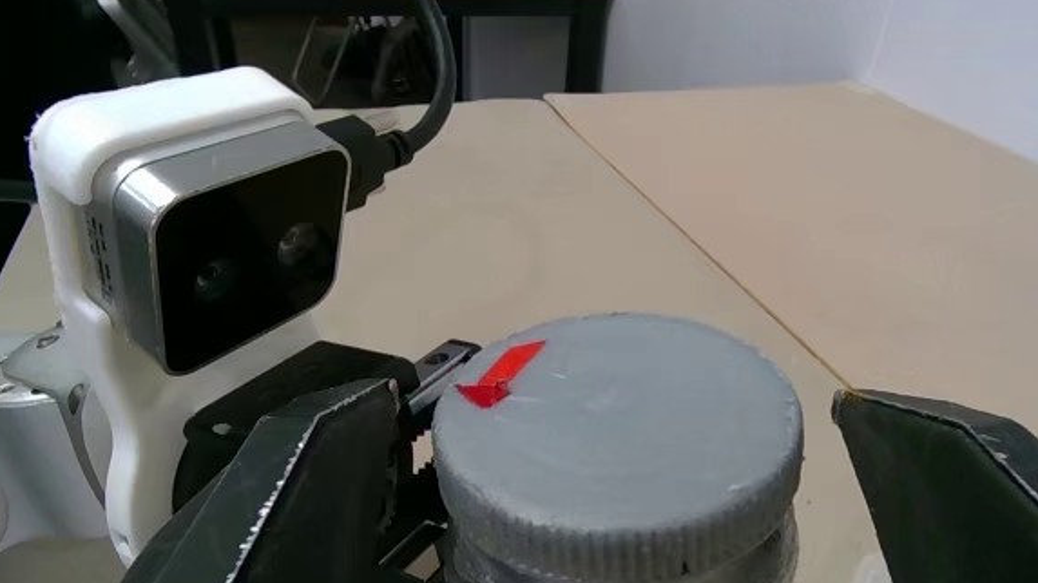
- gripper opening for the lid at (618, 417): 47 mm
